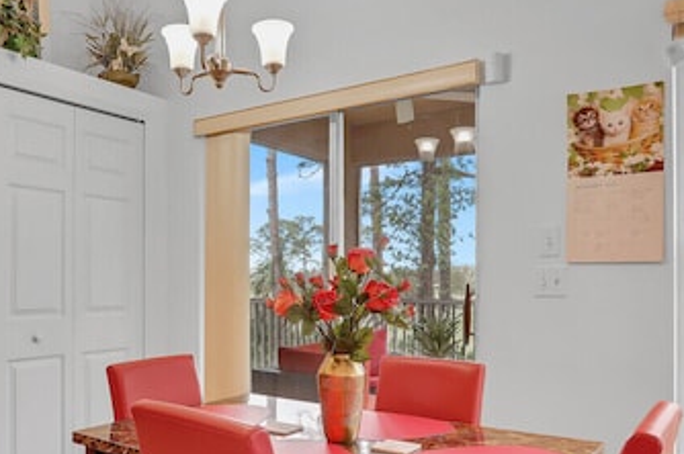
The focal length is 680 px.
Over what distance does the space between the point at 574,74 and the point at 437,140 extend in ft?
2.03

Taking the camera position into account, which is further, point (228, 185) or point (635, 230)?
point (228, 185)

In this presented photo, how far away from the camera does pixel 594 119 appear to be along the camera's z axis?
8.41ft

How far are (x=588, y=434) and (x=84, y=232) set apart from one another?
237cm

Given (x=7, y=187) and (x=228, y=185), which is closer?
(x=7, y=187)

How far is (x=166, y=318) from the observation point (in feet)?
12.1

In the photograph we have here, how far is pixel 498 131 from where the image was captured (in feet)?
9.11

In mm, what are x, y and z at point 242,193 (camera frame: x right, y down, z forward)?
(-528, -175, 3552)

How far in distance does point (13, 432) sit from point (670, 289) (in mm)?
2698

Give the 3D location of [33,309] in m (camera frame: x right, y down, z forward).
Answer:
(-1.42, 0.38, 2.99)

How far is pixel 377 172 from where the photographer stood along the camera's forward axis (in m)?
3.20

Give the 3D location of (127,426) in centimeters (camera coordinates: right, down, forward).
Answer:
(-60, 56, 184)

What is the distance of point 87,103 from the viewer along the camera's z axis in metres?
3.28

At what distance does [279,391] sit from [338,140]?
4.36ft

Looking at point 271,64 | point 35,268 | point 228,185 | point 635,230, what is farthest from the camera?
point 228,185

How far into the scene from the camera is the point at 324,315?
1690 mm

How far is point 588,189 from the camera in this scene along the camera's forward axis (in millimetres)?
2571

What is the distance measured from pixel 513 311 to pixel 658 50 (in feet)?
3.43

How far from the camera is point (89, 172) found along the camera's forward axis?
3295mm

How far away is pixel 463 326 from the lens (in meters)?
2.94

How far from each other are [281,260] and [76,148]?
116 cm

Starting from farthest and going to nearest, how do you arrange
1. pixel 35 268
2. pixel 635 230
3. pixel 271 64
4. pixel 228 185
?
pixel 228 185 → pixel 35 268 → pixel 635 230 → pixel 271 64

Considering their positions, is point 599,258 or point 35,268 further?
point 35,268
